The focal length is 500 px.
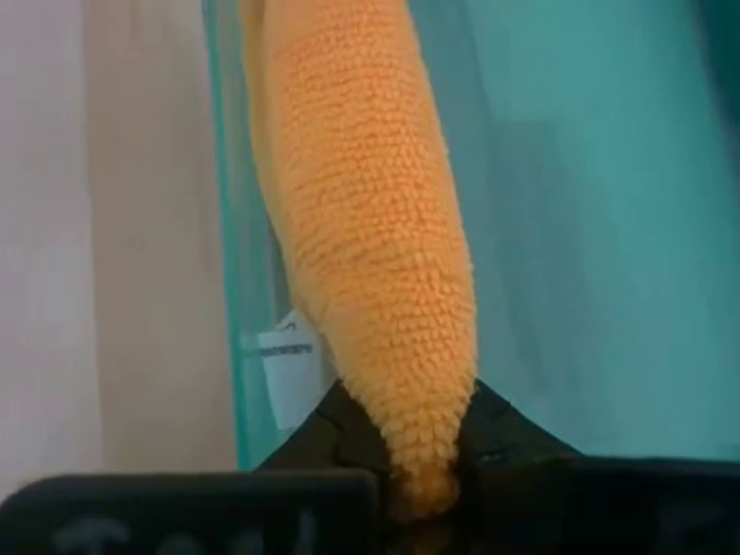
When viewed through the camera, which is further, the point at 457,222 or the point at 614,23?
the point at 614,23

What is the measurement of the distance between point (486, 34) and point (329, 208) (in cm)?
11.3

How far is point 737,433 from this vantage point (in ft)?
0.539

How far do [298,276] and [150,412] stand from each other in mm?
65

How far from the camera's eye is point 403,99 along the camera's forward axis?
0.105m

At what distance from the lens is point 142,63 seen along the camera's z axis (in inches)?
5.81

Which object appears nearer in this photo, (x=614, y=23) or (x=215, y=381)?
(x=215, y=381)

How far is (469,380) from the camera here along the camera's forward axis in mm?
84

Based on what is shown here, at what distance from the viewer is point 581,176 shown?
171mm

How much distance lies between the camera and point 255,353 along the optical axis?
0.140m

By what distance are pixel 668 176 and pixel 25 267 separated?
20.5cm

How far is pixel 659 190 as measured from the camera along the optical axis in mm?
175

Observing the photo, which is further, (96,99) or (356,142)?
(96,99)

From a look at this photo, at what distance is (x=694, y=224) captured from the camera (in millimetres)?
175

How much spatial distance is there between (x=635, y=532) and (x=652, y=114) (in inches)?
7.12

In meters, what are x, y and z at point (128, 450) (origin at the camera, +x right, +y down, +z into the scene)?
(-0.064, 0.046, 0.128)

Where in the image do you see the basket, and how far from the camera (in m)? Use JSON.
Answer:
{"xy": [585, 232], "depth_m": 0.167}

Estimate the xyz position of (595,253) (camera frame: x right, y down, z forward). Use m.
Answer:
(0.073, -0.008, 0.167)
